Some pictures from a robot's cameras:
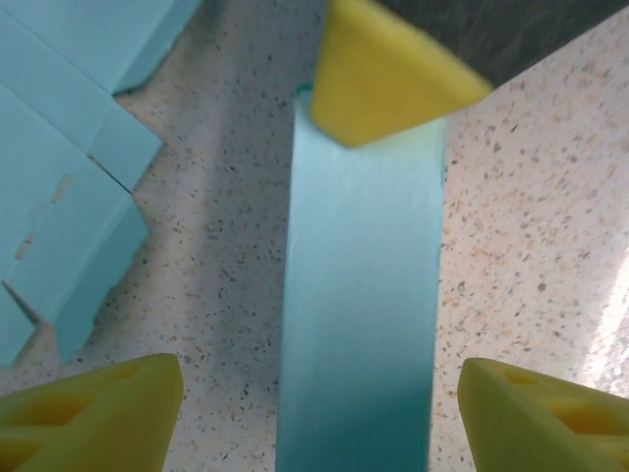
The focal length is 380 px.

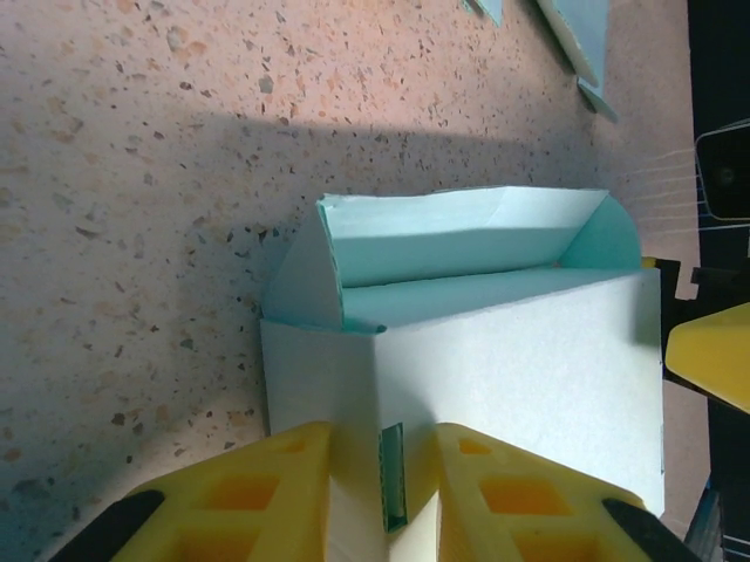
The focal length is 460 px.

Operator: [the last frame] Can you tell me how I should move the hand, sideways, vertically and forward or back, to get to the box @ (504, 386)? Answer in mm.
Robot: 29 mm to the right; 1 mm up; 18 mm forward
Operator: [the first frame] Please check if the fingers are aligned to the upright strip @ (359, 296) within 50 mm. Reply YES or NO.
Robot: YES
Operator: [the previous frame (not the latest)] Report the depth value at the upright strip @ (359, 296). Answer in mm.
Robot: 94 mm
